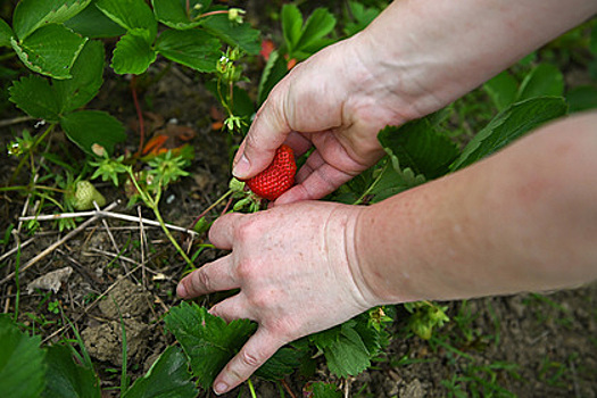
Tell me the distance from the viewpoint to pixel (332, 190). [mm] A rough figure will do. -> approximately 454mm
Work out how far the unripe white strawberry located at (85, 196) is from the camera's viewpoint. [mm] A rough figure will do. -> approximately 487mm
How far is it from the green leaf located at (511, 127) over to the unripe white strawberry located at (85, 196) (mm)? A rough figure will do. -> approximately 255mm
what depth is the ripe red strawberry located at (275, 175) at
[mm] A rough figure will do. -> approximately 440mm
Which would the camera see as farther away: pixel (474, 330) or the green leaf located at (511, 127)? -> pixel (474, 330)
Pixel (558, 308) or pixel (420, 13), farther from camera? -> pixel (558, 308)
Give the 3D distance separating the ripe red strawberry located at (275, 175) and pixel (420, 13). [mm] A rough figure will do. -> approximately 119mm
